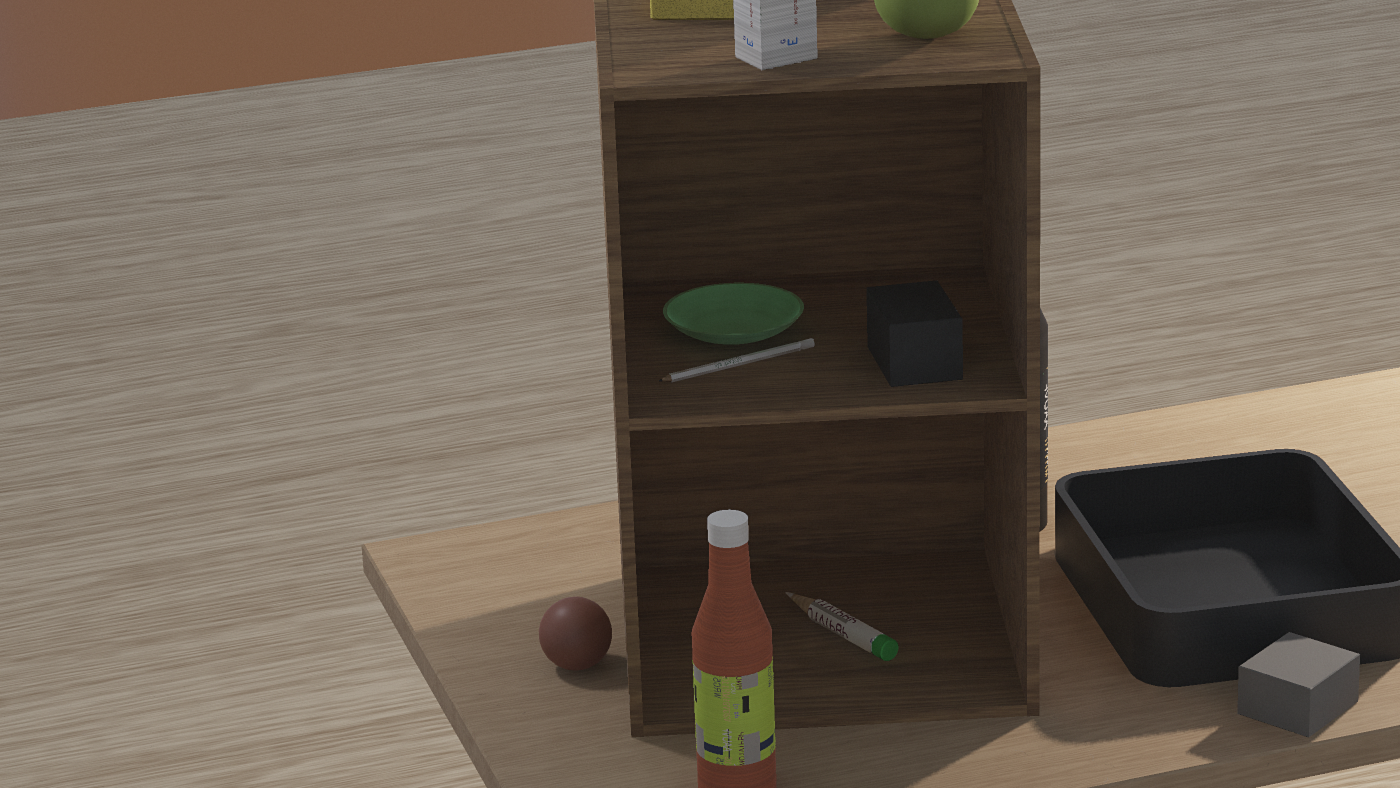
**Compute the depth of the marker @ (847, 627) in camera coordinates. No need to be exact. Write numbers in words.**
two hundred ninety-four centimetres

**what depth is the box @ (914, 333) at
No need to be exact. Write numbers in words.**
two hundred seventy-five centimetres

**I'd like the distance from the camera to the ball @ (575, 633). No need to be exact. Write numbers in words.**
two hundred ninety-one centimetres

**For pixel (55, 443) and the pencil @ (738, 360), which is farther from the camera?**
pixel (55, 443)

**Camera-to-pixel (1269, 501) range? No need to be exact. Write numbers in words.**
three hundred fifteen centimetres

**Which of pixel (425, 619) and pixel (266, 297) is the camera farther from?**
pixel (266, 297)

